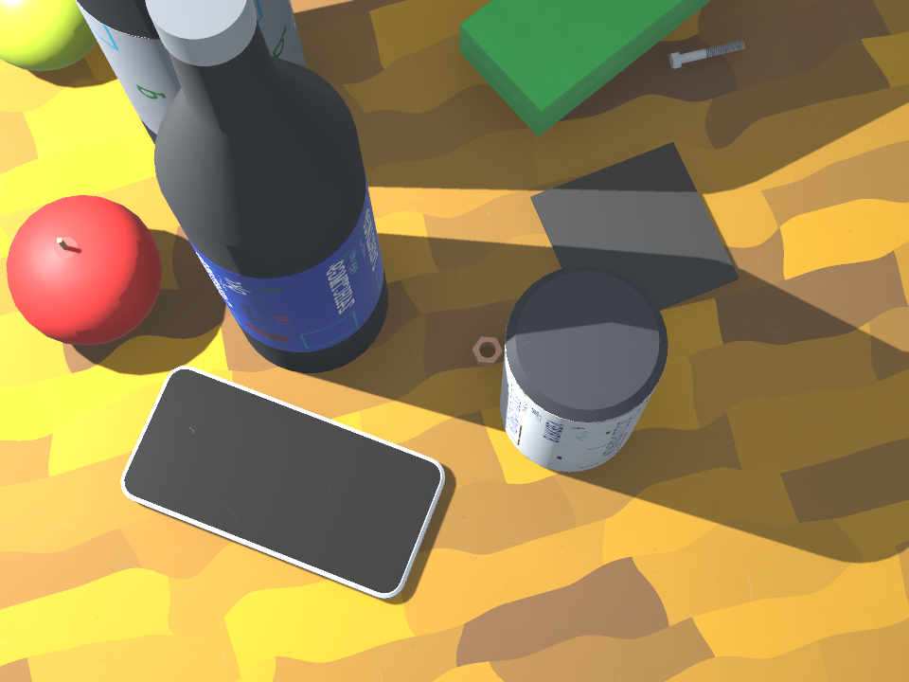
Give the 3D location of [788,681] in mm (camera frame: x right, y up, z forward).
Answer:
(154, -157, 640)

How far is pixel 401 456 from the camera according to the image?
2.172ft

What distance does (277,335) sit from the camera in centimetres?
61.9

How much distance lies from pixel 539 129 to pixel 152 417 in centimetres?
24.0

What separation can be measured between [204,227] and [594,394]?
167mm

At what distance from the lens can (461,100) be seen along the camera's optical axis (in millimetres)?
720

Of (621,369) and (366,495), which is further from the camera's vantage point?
(366,495)

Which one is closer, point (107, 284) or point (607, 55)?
point (107, 284)

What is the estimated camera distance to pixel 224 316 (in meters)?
0.690

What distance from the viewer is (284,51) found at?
632mm

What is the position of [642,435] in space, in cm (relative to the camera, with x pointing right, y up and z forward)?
(9.1, -4.6, 67.2)

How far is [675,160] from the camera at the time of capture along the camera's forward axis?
706 mm

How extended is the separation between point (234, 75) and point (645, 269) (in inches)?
12.40

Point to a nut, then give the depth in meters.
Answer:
(487,342), 0.679 meters

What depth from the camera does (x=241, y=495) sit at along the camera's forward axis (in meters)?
0.658

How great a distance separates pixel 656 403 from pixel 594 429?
0.115m

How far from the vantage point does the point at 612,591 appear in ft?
2.138

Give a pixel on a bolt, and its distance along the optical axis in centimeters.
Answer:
[704, 53], 71.9 centimeters

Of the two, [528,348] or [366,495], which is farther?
[366,495]
